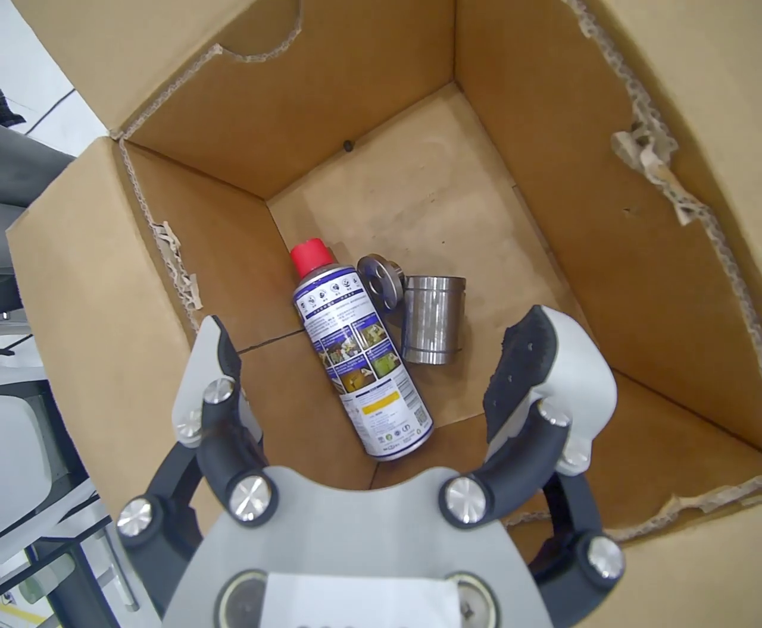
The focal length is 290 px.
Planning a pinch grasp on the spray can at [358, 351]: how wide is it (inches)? Approx. 2.3 inches
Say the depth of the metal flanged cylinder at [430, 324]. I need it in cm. Approx. 22.5 centimeters
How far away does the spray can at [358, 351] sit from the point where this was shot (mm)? Approx. 225 millimeters
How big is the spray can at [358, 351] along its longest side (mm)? Approx. 194 millimeters
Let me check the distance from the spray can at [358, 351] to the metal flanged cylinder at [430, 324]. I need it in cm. Approx. 6.1 centimeters
